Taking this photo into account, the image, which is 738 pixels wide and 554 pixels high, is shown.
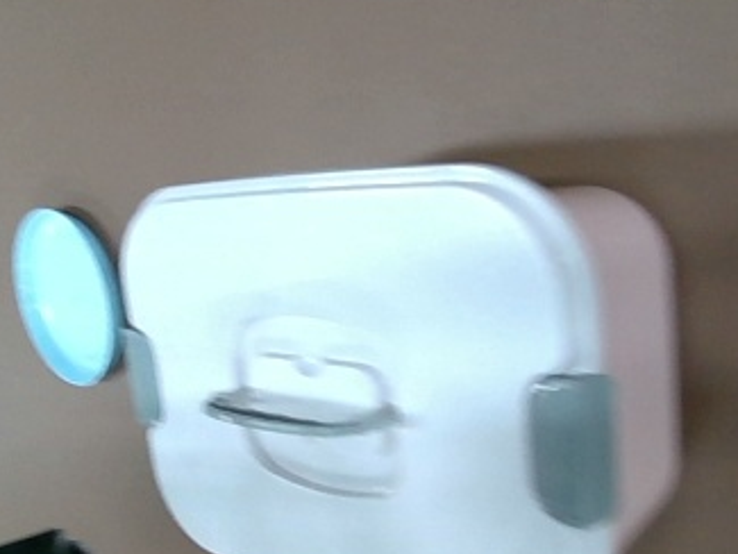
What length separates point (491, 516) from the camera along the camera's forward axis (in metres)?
0.397

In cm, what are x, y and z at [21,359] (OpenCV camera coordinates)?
(-41.3, 10.0, 104.7)

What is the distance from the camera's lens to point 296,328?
0.467 m

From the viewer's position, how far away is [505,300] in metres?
0.367

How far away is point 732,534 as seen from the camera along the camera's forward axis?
0.480m

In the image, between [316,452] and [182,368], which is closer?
[316,452]

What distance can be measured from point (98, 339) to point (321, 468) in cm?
48.4

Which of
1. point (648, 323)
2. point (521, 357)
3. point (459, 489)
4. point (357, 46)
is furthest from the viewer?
point (357, 46)

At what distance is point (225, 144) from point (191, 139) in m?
0.043

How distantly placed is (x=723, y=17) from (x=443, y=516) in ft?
0.928

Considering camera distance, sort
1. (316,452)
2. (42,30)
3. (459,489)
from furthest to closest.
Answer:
(42,30), (316,452), (459,489)

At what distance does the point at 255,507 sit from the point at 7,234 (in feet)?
2.037

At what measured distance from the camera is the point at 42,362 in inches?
39.94

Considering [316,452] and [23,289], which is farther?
[23,289]

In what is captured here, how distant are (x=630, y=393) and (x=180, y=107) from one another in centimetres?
47.7

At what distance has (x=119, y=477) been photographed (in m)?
0.945

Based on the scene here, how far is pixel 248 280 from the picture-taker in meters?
0.484

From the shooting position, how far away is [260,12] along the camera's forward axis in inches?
26.07

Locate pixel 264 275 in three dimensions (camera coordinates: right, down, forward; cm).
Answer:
(-5.6, 0.0, 47.4)

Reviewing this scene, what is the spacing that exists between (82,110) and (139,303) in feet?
1.197

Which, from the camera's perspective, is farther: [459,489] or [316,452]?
[316,452]

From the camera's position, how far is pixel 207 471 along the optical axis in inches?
21.57

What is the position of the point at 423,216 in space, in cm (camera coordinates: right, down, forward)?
(2.4, -2.6, 39.1)
